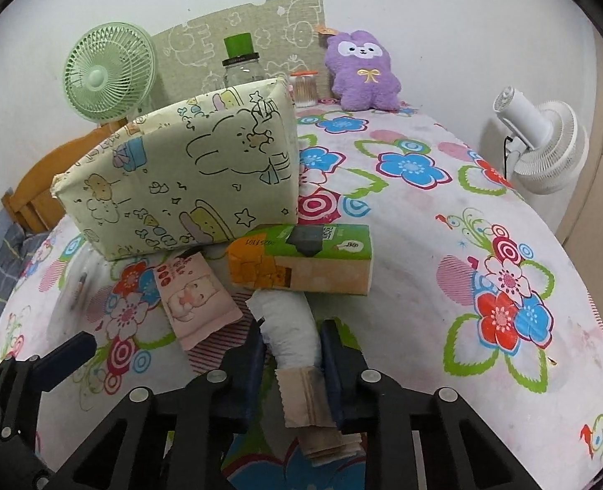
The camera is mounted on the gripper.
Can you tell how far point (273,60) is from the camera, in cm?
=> Approx. 48.6 centimeters
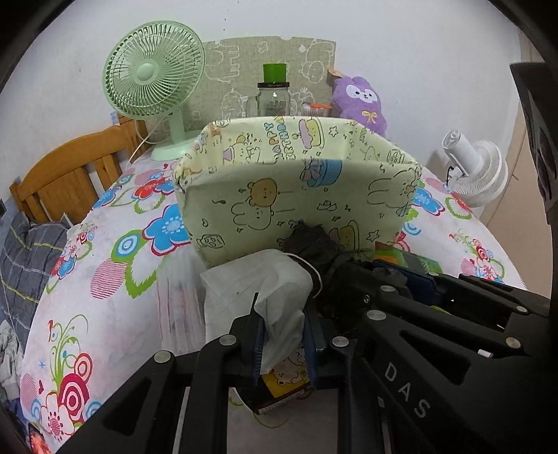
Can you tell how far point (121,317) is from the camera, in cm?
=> Approx. 15.2 centimeters
